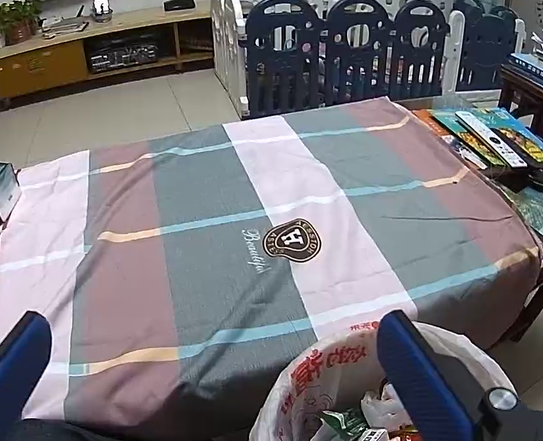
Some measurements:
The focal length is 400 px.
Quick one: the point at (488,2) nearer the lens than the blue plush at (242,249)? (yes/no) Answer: This image doesn't seem to have a blue plush in it.
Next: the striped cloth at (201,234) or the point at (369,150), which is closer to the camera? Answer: the striped cloth at (201,234)
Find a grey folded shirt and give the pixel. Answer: There isn't a grey folded shirt in this view.
